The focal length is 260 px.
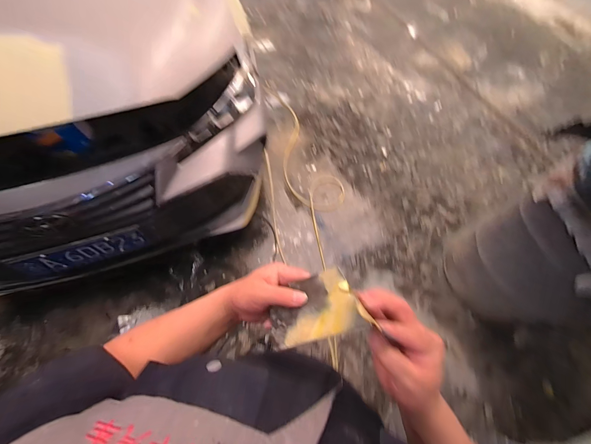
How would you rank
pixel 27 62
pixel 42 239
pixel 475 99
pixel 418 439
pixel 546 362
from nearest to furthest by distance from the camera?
pixel 418 439 → pixel 27 62 → pixel 42 239 → pixel 546 362 → pixel 475 99

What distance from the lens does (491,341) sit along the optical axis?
144.2cm

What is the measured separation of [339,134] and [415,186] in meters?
0.666

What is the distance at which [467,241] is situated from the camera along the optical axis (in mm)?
1426

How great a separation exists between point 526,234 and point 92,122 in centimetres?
167.6

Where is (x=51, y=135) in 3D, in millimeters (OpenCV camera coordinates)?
(-704, -248, 761)

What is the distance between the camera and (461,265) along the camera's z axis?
1.504 meters

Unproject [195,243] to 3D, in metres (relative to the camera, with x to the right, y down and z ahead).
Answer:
(-0.569, 0.123, 1.495)

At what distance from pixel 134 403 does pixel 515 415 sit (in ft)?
6.298

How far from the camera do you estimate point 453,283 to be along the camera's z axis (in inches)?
61.82

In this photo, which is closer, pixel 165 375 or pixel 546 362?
pixel 165 375

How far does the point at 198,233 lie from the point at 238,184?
33.2 centimetres

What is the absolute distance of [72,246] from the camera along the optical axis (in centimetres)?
98.9

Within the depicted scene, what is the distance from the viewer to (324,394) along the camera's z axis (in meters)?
0.302

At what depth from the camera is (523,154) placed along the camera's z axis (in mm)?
2042

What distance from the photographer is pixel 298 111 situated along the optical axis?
6.830 ft

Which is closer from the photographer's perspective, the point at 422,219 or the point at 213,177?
the point at 213,177

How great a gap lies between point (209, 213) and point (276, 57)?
1.809m

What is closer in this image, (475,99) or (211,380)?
(211,380)

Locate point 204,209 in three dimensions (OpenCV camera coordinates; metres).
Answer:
(-0.418, -0.055, 1.205)

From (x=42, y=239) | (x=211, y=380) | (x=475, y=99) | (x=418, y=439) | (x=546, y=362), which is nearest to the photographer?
(x=211, y=380)

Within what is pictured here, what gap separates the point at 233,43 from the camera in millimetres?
961

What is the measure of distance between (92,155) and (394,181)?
165.8 centimetres
